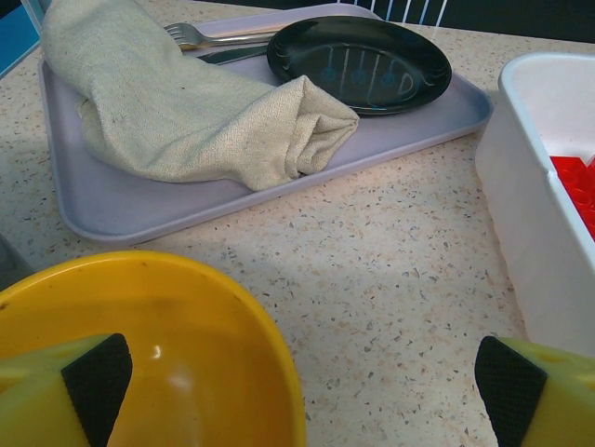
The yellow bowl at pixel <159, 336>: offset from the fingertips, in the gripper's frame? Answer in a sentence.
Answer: Move the gripper 5.7 centimeters left, 3.3 centimeters down and 3.9 centimeters forward.
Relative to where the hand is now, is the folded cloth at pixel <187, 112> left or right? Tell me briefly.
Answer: Left, no doubt.
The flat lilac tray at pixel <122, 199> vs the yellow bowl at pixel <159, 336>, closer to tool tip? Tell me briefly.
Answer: The closer one is the yellow bowl.
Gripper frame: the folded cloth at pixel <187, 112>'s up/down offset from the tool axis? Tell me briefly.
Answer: Should be 3.0 centimeters up.
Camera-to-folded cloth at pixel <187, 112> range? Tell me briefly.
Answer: Maybe 23.6 centimeters.
